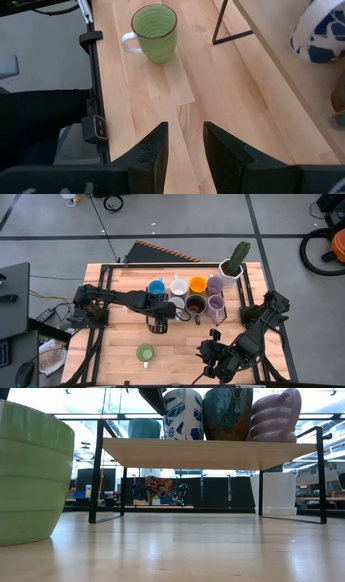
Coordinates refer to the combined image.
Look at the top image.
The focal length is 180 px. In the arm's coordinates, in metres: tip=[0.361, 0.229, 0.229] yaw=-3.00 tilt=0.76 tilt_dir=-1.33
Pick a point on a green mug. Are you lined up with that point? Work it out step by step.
Green mug: pixel (154, 29)
Spot straight below the gripper: (188, 156)
Gap right in the image ≈ -0.064 m
Gap up in the image ≈ 0.259 m
Image right, in the arm's axes = (cos(yaw), sin(yaw)) = (cos(-3.00), sin(-3.00)) = (-0.990, -0.141)
Image up, in the arm's axes = (-sin(yaw), cos(yaw)) = (0.141, -0.990)
Move = gap right · image right + gap up · image up = -0.064 · (-0.990, -0.141) + 0.259 · (0.141, -0.990) = (0.100, -0.247) m
Target = tip + move = (0.361, 0.229) + (0.100, -0.247) = (0.461, -0.018) m
Length of the move = √(0.100² + (-0.247)²) = 0.266 m
Lined up (within 0.02 m)? 0.266 ≥ 0.02, so no
